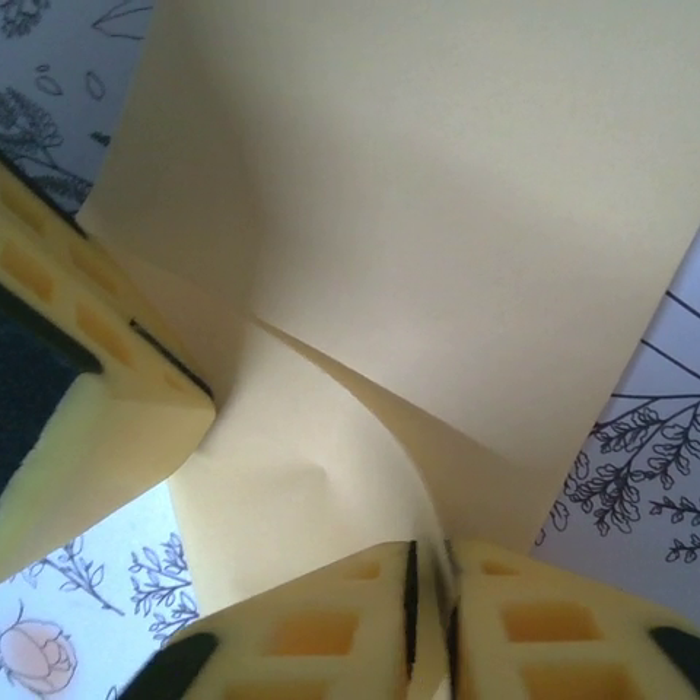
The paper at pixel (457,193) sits 6.1 cm from the gripper's fingertips.
